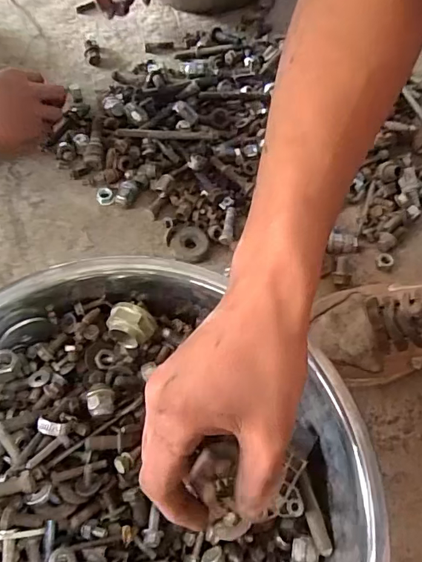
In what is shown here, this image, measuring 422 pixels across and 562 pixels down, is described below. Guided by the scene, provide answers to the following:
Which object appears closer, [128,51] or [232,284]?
[232,284]

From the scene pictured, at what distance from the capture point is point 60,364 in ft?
1.267

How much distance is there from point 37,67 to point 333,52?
0.586 metres

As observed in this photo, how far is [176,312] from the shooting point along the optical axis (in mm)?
429

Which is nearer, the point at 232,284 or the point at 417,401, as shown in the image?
the point at 232,284

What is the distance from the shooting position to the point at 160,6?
2.535ft

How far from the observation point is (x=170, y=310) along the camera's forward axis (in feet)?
1.406

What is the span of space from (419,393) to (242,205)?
0.289 m

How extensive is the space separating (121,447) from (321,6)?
0.313m

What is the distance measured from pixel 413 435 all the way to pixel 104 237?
0.394 meters

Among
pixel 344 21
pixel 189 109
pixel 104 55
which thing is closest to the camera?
pixel 344 21

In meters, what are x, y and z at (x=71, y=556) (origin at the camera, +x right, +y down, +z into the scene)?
(-0.092, 0.182, 0.300)

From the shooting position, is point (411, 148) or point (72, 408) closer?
point (72, 408)

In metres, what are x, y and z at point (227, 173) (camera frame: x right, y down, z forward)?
(0.021, -0.131, 0.561)

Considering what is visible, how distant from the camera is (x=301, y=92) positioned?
25.3cm

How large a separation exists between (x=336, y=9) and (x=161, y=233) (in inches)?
13.19

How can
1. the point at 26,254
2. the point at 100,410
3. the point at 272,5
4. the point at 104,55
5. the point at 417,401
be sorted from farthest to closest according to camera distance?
the point at 272,5
the point at 104,55
the point at 26,254
the point at 417,401
the point at 100,410

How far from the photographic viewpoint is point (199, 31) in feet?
2.428

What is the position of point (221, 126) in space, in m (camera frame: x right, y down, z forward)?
(0.014, -0.211, 0.633)

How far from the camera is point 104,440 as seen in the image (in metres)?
0.340

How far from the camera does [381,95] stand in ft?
0.854

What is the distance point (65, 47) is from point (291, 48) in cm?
58.2

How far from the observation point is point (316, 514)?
1.131ft
